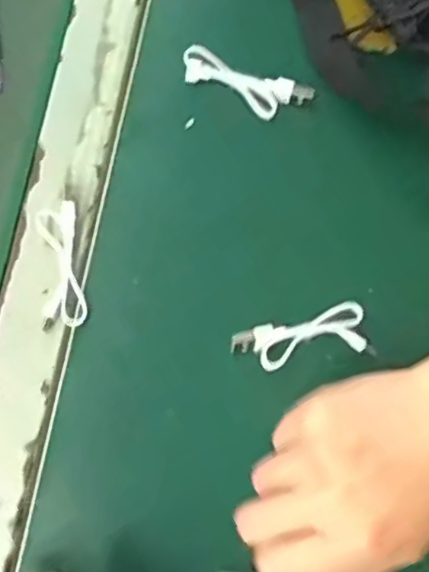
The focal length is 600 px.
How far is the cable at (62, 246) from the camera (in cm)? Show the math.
Opposite edges: (62, 200), (73, 329)
Actual span ≈ 7.0 cm
Apparent span = √((73 − 62)² + (329 − 200)²) = 129 px
Depth = focal length × actual span / apparent span = 600 × 7.0 / 129 = 32.6 cm
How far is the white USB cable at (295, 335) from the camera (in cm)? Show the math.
Opposite edges: (230, 345), (363, 320)
Actual span ≈ 7.2 cm
Apparent span = √((363 − 230)² + (345 − 320)²) = 135 px
Depth = focal length × actual span / apparent span = 600 × 7.2 / 135 = 32.0 cm
